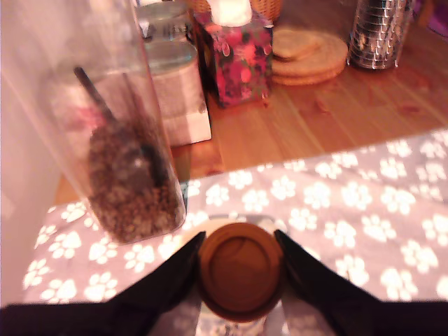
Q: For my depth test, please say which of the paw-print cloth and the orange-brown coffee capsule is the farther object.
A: The paw-print cloth sits farther back.
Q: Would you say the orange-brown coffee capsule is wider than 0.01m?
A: yes
